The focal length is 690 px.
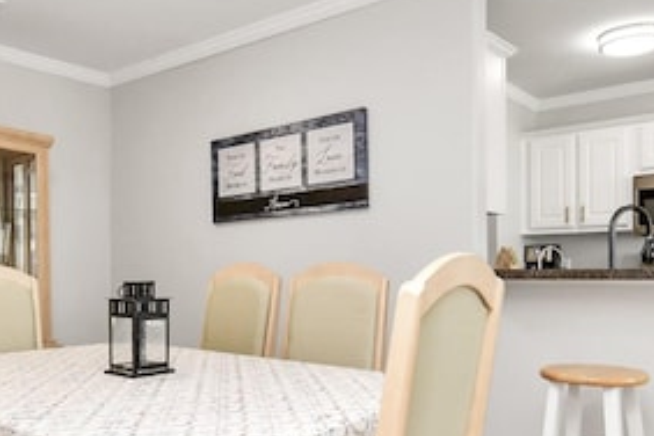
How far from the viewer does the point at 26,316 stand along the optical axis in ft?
8.77

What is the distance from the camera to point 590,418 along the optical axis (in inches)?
105

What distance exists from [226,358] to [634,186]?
338 cm

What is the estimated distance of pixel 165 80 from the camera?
4106 mm

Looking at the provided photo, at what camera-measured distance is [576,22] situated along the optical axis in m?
3.83

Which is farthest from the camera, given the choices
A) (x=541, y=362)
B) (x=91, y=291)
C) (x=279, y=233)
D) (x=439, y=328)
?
(x=91, y=291)

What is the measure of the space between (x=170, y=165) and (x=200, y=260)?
2.05 feet

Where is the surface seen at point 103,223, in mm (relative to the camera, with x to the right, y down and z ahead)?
(-1457, 45, 4334)

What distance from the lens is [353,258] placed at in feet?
10.5

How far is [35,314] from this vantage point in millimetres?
2702

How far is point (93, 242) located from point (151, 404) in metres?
2.94

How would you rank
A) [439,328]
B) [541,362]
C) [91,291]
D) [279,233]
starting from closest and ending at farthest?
[439,328]
[541,362]
[279,233]
[91,291]

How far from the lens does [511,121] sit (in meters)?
5.10

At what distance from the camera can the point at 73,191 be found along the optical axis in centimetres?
419

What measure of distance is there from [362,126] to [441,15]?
56 centimetres

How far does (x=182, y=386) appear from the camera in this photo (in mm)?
1791

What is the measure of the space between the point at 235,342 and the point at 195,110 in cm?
168

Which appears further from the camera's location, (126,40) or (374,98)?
(126,40)

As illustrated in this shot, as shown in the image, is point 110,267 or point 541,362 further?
point 110,267

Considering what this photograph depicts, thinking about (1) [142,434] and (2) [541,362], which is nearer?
(1) [142,434]

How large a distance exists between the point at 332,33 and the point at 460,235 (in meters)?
1.17

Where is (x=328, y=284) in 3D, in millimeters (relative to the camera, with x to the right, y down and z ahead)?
(-5, 248, 2506)

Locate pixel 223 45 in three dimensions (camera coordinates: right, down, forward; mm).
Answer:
(-574, -921, 3764)
